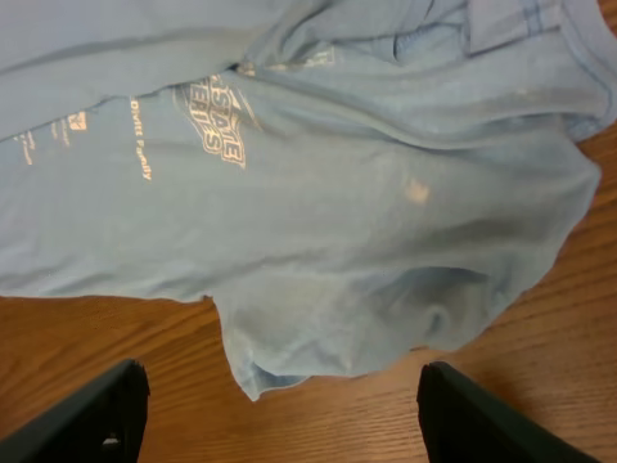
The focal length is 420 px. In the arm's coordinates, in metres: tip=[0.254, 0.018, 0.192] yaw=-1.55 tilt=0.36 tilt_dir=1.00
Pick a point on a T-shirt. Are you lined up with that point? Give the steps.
T-shirt: at (346, 188)
Going straight down, the gripper lands at: (371, 217)
Error right in the picture ≈ -0.018 m
Error up in the picture ≈ 0.018 m
Picture right, in the arm's axes = (cos(yaw), sin(yaw)) = (cos(-1.55), sin(-1.55)) = (0.021, -1.000)
Picture up, in the arm's axes = (-sin(yaw), cos(yaw)) = (1.000, 0.021)
Move = error right × picture right + error up × picture up = -0.018 × (0.021, -1.000) + 0.018 × (1.000, 0.021) = (0.018, 0.018) m
Target = tip + move = (0.254, 0.018) + (0.018, 0.018) = (0.272, 0.036) m
Length of the move = √(0.018² + 0.018²) = 0.025 m
Lined up (within 0.02 m)? 0.025 ≥ 0.02, so no
